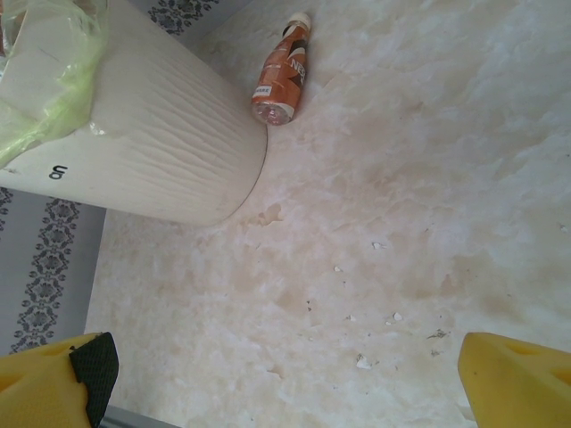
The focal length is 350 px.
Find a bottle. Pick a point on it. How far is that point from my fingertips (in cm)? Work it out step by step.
Where the fingertips would meet: pixel (288, 350), depth ≈ 9.3 cm
Bottle: pixel (282, 79), depth ≈ 44.6 cm
Forward = object depth - fingertip depth = 44.6 - 9.3 = 35.3 cm
Right of the fingertips ≈ -0.5 cm
Down from the fingertips ≈ -21.1 cm
Total distance = √(forward² + right² + down²) = √(35.3² + (-0.5)² + (-21.1)²) = 41.1 cm
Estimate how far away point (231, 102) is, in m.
0.45
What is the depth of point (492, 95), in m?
0.32
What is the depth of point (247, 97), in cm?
50.2
